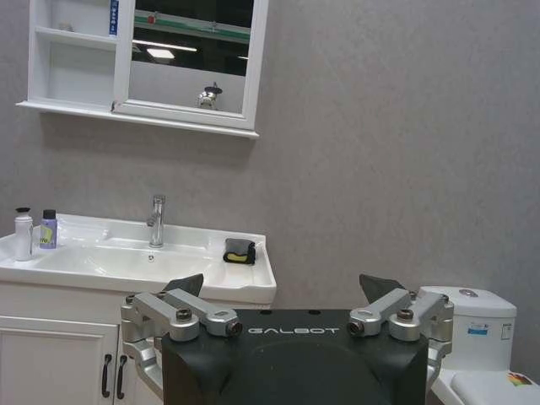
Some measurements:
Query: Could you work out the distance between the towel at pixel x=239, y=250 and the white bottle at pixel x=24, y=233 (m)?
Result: Roughly 0.626 metres.
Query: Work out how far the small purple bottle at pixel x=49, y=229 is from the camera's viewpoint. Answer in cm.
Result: The depth is 102.0 centimetres.
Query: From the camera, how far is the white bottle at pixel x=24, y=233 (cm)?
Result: Approximately 89.6 centimetres.
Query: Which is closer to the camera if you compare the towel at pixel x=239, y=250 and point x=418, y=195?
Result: The towel at pixel x=239, y=250, I think.
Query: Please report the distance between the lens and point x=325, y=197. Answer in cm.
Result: About 130.1 centimetres from the camera.
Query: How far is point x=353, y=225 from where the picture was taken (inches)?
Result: That's 52.2 inches.
